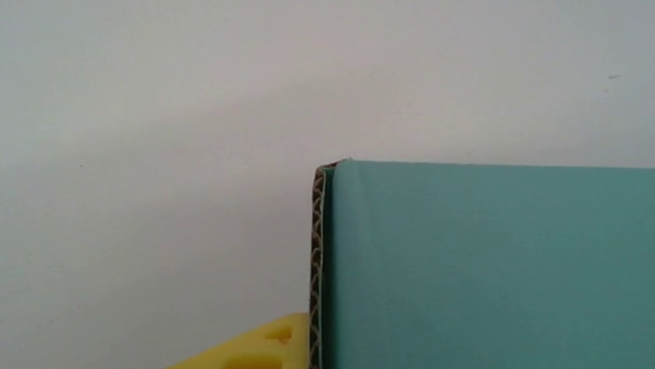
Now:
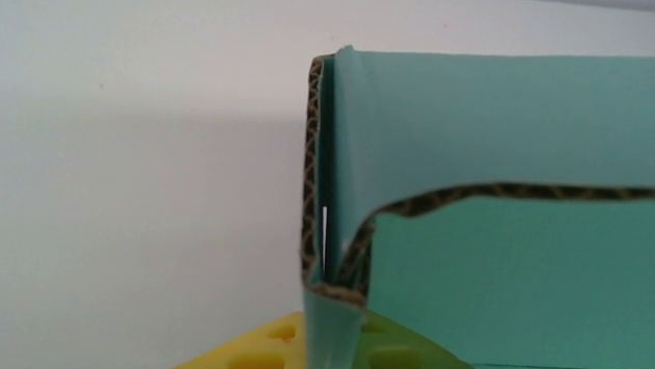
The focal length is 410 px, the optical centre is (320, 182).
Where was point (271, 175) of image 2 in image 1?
[211, 125]
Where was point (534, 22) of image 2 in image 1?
out of view
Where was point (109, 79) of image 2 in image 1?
out of view
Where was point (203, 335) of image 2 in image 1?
[161, 354]
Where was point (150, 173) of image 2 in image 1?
[49, 166]
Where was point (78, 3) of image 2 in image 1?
out of view
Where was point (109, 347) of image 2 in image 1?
out of view
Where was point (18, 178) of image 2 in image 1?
out of view
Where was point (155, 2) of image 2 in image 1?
out of view
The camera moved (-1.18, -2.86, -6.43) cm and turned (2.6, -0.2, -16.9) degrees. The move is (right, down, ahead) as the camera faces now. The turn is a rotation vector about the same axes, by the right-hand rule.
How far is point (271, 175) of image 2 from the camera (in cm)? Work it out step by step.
Same point in image 1: (211, 125)
Lens distortion: small
Without the rotation = (211, 125) rotated by (-2.6, 0.2, 16.9) degrees = (232, 115)
Parallax in y = 115 - 175 = -60 px
Pixels from centre = 115 - 182 = -67 px
Depth = (focal length * move down - pixels from centre * move ahead) / parallax = (410 * (-2.86) - (-67) * (-6.43)) / (-60) = (-1172.6 - 430.81) / (-60) = -1603.41 / (-60) = 26.7 cm
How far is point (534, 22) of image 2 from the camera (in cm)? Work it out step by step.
Same point in image 1: out of view, so can't triangulate
Depth: about 45.7 cm
